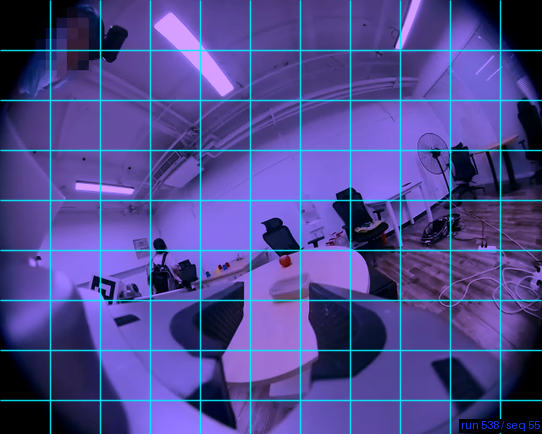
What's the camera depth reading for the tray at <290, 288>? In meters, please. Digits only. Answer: 0.44
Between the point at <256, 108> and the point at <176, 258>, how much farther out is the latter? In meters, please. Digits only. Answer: 0.81
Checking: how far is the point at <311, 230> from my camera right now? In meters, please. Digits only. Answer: 2.01
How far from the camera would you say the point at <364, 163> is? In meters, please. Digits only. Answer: 2.00
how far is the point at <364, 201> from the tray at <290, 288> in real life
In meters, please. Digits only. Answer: 2.32
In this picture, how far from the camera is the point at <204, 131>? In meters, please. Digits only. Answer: 2.10
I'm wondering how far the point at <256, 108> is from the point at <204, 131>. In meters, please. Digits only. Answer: 1.21
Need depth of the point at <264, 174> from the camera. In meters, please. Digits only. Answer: 2.45
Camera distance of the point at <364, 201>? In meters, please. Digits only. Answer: 2.02
